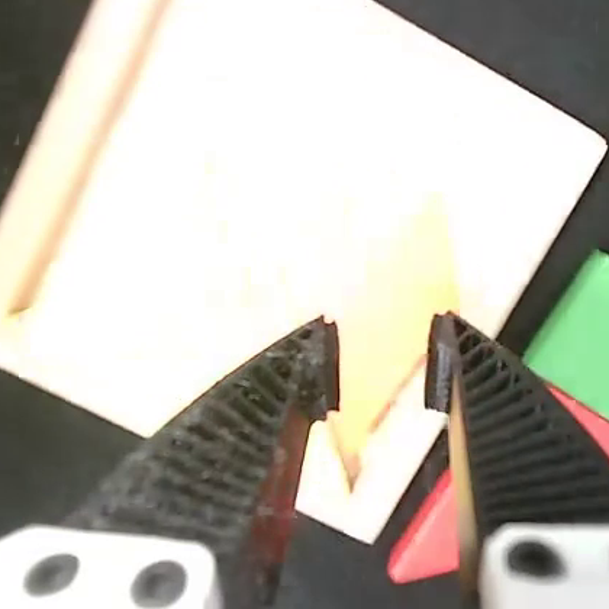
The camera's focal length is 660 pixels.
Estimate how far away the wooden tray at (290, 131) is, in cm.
16.4
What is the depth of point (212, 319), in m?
0.170
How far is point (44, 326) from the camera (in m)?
0.169
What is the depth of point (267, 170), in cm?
16.8
